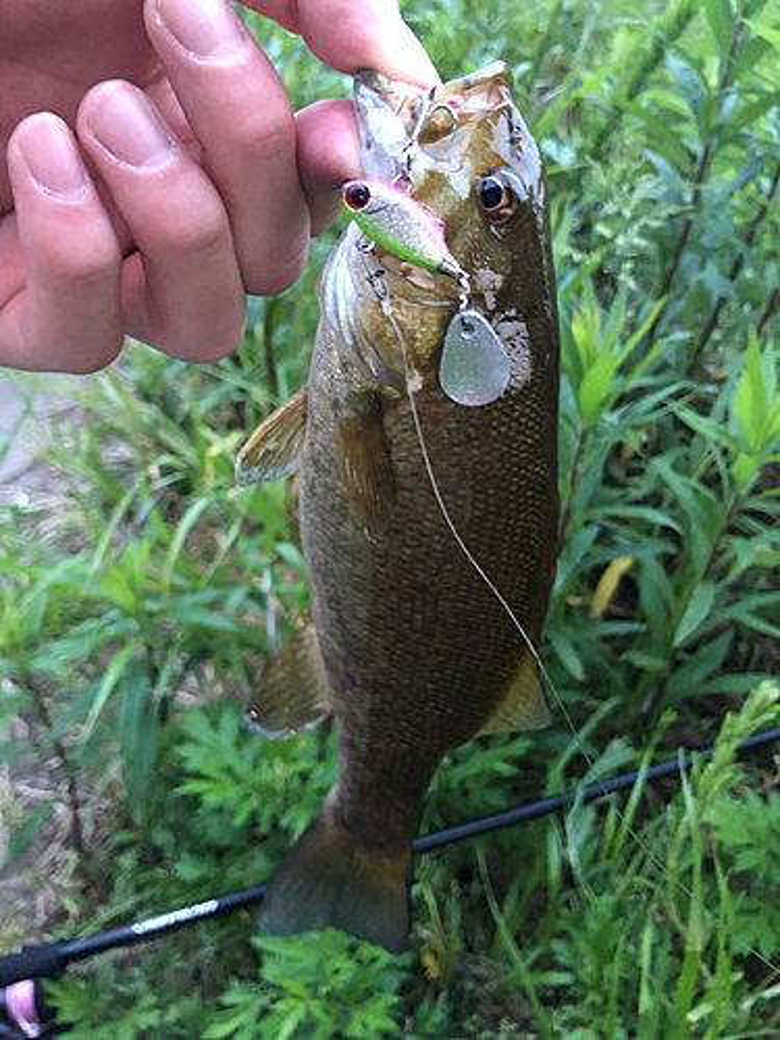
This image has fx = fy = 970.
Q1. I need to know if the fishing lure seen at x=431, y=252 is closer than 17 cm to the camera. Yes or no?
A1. no

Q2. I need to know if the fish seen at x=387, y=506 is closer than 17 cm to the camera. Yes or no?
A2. no

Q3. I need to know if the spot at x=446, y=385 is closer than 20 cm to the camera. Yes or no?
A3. no

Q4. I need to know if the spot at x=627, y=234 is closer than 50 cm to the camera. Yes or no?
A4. yes

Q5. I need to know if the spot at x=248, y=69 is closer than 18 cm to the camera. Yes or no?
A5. no

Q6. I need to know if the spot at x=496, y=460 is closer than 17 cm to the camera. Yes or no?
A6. no

